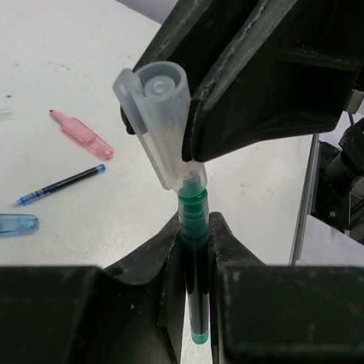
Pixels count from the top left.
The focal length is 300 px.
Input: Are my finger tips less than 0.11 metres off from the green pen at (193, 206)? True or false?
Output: True.
